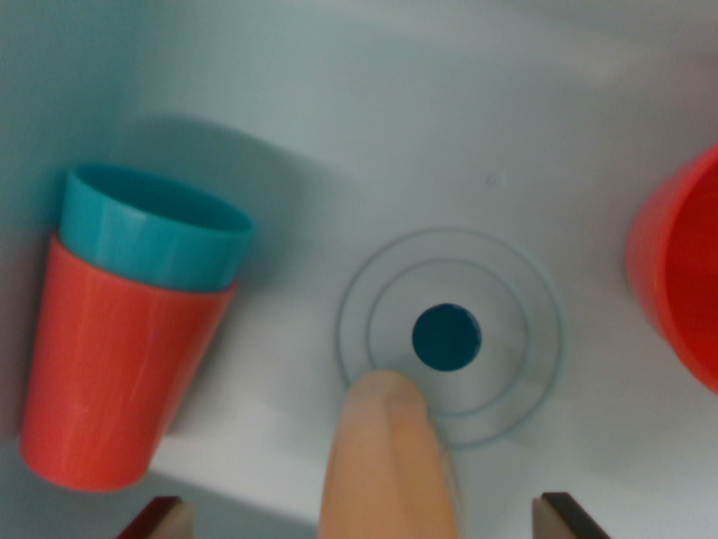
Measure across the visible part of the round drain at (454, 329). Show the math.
Actual size ≈ 5.8 cm
Endpoints: (361, 270), (548, 389)
Size in pixels = √((548 − 361)² + (389 − 270)²) = 222 px
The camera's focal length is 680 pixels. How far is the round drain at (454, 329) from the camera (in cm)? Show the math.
Depth = focal length × actual size ÷ size in pixels = 680 × 5.8 ÷ 222 = 17.8 cm
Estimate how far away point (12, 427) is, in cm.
16.1
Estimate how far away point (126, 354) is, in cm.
14.9
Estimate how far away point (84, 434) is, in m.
0.153
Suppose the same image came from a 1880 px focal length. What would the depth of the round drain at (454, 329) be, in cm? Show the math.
Depth = focal length × actual size ÷ size in pixels = 1880 × 5.8 ÷ 222 = 49.1 cm
